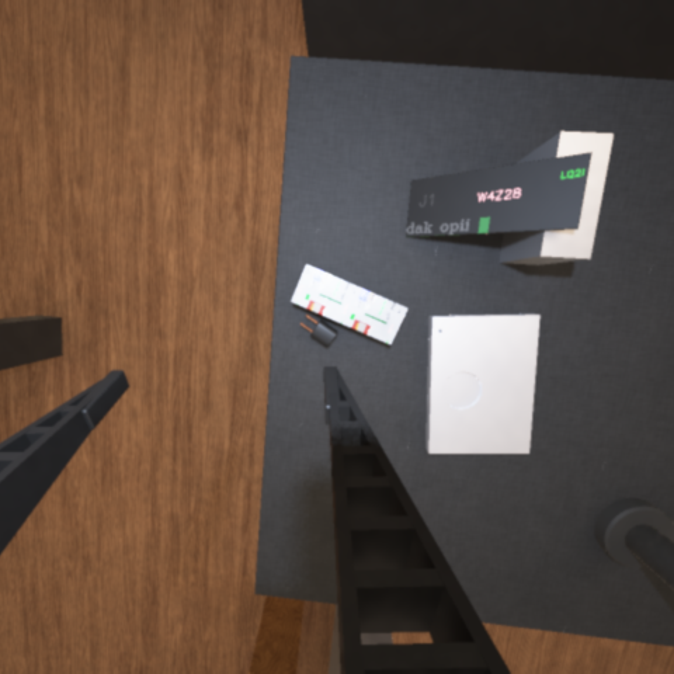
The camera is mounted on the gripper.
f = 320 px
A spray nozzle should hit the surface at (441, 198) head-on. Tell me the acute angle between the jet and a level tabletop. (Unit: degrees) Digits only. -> 55
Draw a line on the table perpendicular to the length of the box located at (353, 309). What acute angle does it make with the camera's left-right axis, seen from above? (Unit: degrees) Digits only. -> 65
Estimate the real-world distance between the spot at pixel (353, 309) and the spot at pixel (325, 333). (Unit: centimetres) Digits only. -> 4.8
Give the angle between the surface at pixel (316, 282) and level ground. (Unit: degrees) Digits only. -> 0
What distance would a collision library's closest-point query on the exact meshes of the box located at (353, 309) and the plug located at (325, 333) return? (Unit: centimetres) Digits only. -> 0.8
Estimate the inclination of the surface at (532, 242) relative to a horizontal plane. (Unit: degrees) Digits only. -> 90
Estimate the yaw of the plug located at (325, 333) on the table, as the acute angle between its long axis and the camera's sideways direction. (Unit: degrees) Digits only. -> 35
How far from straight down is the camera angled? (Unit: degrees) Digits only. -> 8
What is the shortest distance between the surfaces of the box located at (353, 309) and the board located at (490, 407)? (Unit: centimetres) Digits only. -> 3.6
